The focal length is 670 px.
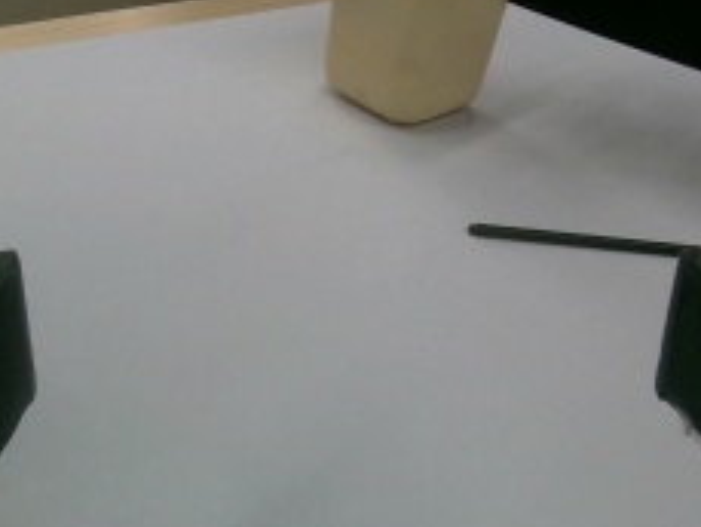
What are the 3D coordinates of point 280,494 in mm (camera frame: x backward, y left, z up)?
(-198, 21, -68)

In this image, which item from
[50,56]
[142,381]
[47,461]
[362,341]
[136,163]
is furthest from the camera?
[50,56]

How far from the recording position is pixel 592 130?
1.461ft

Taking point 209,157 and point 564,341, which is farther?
point 209,157

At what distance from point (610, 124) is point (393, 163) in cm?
17.7

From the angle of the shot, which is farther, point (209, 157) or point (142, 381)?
point (209, 157)

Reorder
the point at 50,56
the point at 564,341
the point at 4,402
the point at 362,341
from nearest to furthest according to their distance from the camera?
1. the point at 4,402
2. the point at 362,341
3. the point at 564,341
4. the point at 50,56

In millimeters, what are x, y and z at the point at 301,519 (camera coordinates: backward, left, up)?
(-193, 15, -73)

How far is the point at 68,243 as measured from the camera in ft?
0.88

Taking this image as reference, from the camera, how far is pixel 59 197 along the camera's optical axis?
291 mm

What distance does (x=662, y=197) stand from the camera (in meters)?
0.39

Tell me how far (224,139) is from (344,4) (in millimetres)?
110

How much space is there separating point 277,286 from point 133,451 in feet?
0.30

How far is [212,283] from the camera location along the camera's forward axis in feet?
0.87

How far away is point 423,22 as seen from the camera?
0.36 meters

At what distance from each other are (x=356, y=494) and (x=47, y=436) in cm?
9.5

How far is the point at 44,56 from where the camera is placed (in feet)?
1.32

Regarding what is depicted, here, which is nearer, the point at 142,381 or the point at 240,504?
the point at 240,504

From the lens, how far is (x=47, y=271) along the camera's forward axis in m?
0.25

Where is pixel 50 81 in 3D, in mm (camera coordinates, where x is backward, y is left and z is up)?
(-380, 182, 110)

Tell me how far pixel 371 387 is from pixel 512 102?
0.942ft

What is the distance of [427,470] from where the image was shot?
0.21m

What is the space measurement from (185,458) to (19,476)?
0.156 feet
